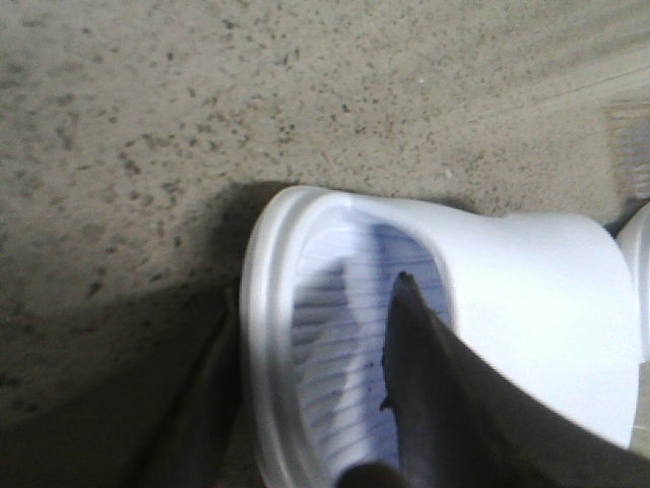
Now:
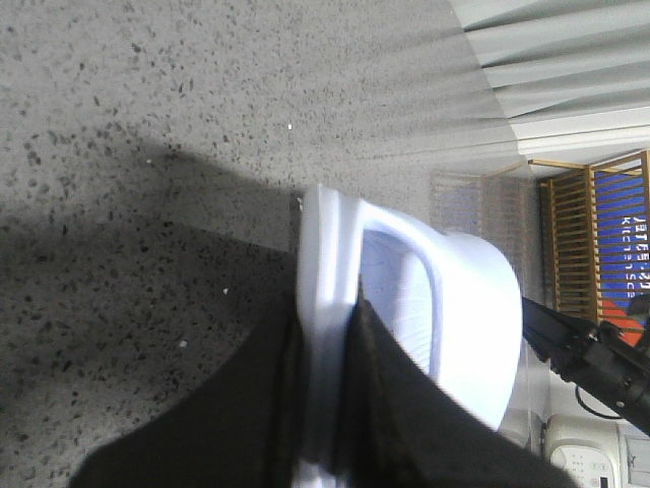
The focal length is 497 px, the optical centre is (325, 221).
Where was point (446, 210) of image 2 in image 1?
[637, 148]
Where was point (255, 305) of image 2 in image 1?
hidden
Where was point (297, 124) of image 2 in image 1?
[429, 75]
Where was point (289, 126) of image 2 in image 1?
[421, 79]
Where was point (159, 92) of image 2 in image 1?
[260, 67]
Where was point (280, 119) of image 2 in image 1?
[408, 73]
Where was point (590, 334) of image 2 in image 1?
out of view
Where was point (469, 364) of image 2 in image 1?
out of view
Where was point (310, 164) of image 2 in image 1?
[452, 120]
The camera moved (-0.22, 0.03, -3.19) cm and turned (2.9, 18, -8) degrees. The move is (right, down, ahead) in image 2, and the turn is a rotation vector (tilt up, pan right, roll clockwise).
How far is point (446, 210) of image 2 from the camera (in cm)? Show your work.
In image 1: (637, 148)
Lens distortion: small
With the camera's turn undone = (637, 148) rotated by (-2.9, -18, 8) degrees = (454, 210)
Parallax in x = 454 − 446 = 8 px, too small to triangulate
Estimated depth ≈ 51.9 cm
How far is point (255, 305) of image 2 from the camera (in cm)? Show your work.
In image 1: hidden, so can't triangulate
Estimated depth ≈ 21.1 cm
